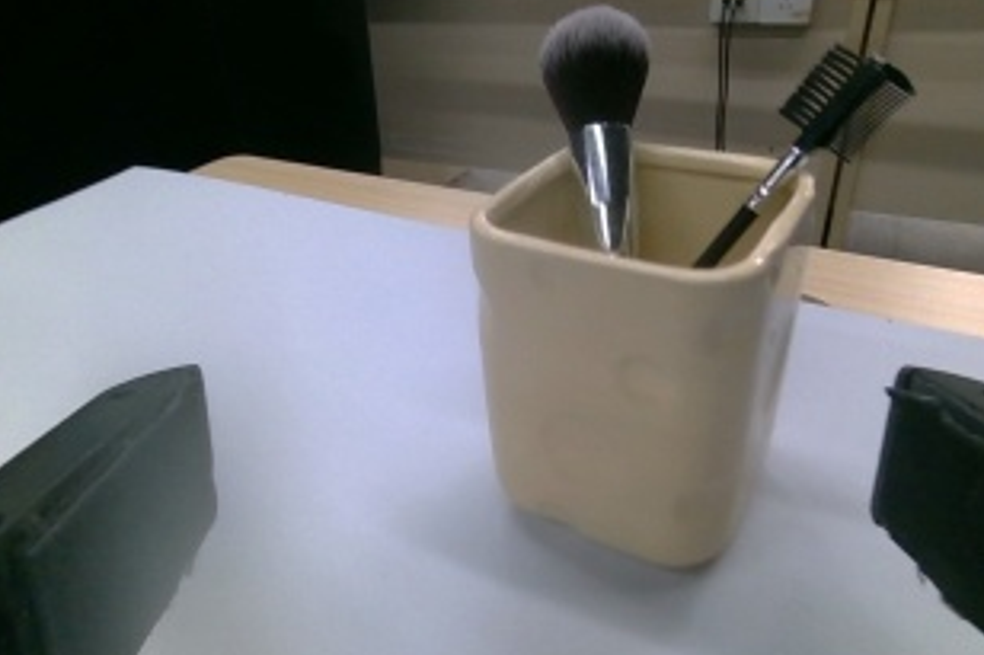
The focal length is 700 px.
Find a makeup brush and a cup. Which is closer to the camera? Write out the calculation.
Makeup brush: pixel (595, 59), depth ≈ 21.0 cm
Cup: pixel (634, 394), depth ≈ 18.0 cm
Compare the depths: 18.0 < 21.0
Closer: cup
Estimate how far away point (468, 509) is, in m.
0.250
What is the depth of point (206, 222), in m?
0.493
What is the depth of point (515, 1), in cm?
145.4
